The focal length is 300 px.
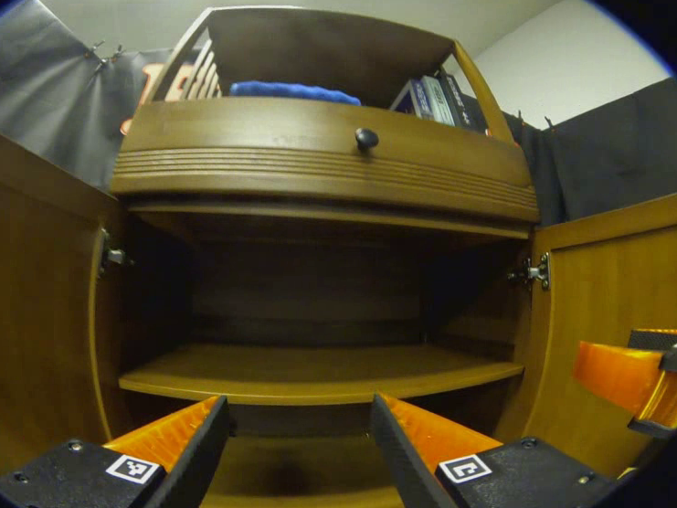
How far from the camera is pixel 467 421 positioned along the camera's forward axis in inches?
16.82

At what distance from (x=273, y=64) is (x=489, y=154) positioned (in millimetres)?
581

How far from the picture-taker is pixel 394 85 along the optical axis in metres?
0.662

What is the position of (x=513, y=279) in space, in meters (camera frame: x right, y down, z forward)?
(0.262, 0.039, 0.376)

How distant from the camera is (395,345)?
0.575 m

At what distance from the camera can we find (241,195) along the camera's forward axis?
262mm

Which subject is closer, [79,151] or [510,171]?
[510,171]

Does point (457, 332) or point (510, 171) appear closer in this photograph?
point (510, 171)

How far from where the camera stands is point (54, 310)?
141mm

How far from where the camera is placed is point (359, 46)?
534 mm

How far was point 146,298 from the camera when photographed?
329mm

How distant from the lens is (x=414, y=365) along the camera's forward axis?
1.340 ft

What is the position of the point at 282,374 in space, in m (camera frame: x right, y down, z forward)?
(-0.069, 0.177, 0.344)

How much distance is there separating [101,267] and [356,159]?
28.2cm

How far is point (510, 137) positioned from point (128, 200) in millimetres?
550

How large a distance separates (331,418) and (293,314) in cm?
30.9

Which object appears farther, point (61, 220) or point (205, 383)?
point (205, 383)
